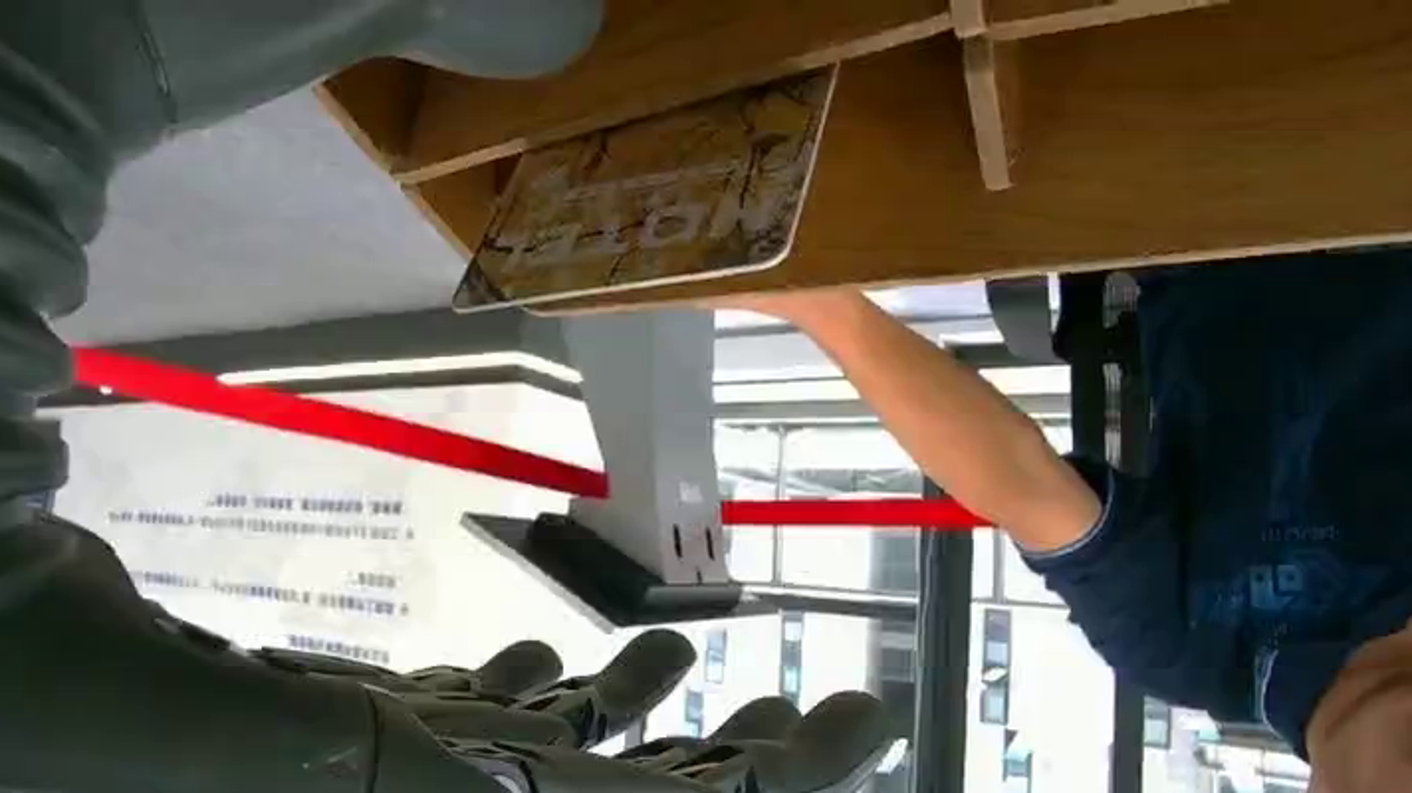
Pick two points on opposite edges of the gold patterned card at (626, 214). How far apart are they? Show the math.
Physical size ≈ 5.3 cm
Edges: (475, 257), (813, 162)
Size in pixels = √((813 − 475)² + (257 − 162)²) = 351 px
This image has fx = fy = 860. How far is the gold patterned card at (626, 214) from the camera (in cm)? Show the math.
Depth = focal length × physical size ÷ size in pixels = 860 × 5.3 ÷ 351 = 13.0 cm
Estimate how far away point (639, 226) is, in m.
0.12
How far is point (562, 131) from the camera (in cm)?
14.1
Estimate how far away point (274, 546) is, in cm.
345.4
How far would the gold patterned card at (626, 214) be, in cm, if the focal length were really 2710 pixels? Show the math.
Depth = focal length × physical size ÷ size in pixels = 2710 × 5.3 ÷ 351 = 40.9 cm
